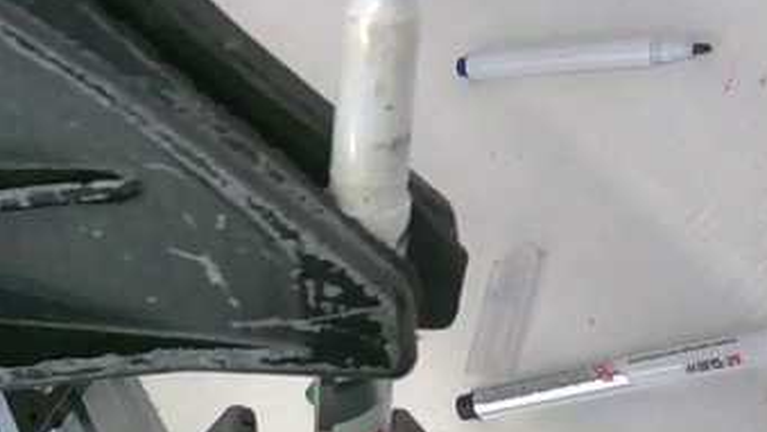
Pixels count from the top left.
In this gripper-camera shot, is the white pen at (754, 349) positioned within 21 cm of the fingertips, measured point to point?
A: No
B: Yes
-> B
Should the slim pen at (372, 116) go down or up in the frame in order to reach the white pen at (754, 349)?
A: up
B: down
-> B
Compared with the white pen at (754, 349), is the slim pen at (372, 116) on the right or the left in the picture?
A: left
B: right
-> A
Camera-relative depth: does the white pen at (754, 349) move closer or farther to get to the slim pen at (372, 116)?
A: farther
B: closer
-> B
